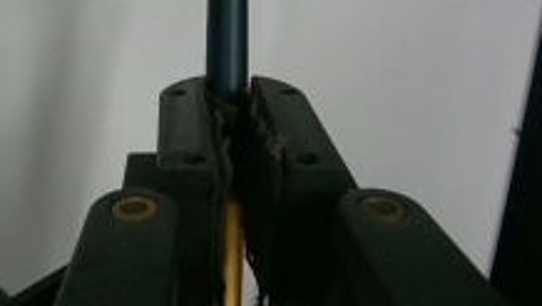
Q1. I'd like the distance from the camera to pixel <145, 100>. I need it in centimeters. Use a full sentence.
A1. Seen from the camera, pixel <145, 100> lies at a depth of 18.9 centimeters.

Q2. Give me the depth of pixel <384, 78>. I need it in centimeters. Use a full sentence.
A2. From where the picture was taken, pixel <384, 78> is about 21.6 centimeters away.

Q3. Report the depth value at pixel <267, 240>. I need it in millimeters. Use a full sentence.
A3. Pixel <267, 240> sits 80 millimeters from the camera.

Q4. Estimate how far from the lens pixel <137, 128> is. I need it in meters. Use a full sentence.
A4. From the lens, pixel <137, 128> is about 0.189 meters away.

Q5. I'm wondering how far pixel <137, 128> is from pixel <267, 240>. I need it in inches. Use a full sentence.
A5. Between pixel <267, 240> and pixel <137, 128>, the distance is 4.8 inches.

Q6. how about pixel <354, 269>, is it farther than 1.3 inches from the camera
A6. Yes

